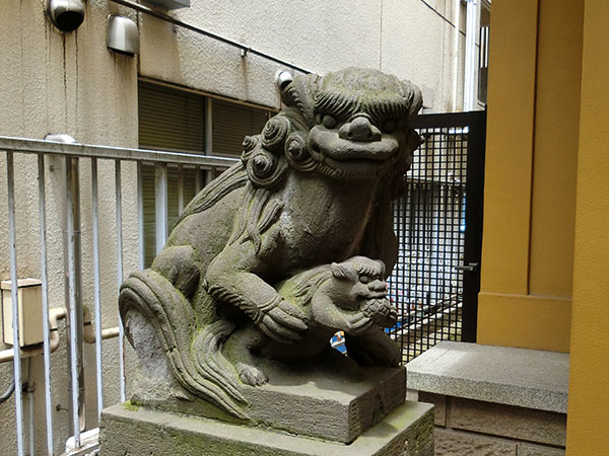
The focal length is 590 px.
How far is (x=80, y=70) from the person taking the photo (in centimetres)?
315

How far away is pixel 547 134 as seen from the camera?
2.84 m

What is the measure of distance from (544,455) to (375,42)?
4654 mm

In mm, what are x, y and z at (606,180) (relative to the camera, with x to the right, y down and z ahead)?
(1030, -161, 2020)

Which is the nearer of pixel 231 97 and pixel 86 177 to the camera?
pixel 86 177

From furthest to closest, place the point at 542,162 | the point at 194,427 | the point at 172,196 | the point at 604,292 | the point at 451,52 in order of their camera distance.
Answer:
1. the point at 451,52
2. the point at 172,196
3. the point at 542,162
4. the point at 604,292
5. the point at 194,427

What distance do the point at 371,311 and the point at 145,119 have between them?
271 centimetres

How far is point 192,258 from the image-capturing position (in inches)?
66.6

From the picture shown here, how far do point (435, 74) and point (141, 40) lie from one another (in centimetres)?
503

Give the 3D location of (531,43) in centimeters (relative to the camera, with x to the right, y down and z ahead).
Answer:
(110, -90, 286)

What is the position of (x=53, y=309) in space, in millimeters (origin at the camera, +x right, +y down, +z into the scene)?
(-1233, 401, 2906)

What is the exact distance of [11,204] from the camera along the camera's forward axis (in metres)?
2.06

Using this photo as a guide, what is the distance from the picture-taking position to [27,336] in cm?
268

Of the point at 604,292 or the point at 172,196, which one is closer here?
the point at 604,292

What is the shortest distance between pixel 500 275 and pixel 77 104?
7.77 ft

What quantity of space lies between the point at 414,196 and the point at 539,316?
922 millimetres

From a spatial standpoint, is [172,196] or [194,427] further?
[172,196]

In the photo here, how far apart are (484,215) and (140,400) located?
1944 millimetres

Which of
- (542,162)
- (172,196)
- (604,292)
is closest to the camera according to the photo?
(604,292)

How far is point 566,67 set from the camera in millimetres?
2801

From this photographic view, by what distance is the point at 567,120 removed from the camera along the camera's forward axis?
9.14ft

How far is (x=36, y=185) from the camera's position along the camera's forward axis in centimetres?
296

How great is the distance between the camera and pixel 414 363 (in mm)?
2727
